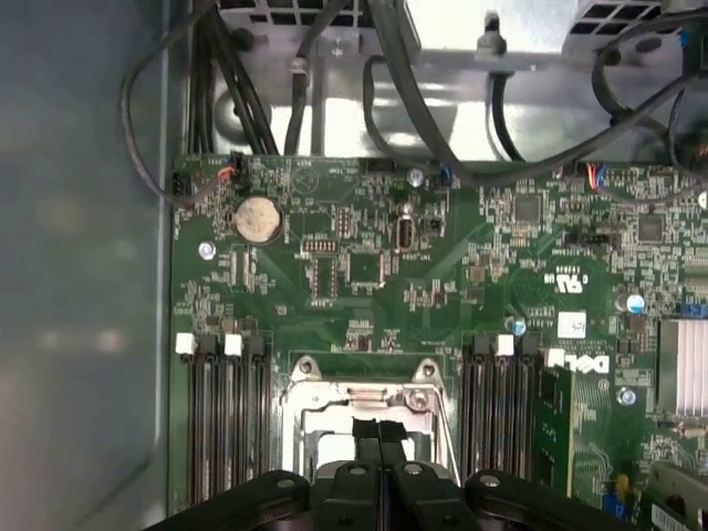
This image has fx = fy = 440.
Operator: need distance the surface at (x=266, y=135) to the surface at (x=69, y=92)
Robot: Around 93 millimetres.
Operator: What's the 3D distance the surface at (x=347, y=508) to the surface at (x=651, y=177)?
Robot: Around 202 millimetres.
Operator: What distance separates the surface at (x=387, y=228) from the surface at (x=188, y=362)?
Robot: Around 107 millimetres.
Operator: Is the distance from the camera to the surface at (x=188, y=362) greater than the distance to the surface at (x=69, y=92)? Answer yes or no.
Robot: Yes.
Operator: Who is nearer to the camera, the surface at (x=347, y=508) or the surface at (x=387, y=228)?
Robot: The surface at (x=347, y=508).
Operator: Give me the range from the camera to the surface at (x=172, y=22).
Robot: Around 197 millimetres.
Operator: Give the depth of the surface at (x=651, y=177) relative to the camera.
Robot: Around 203 millimetres.
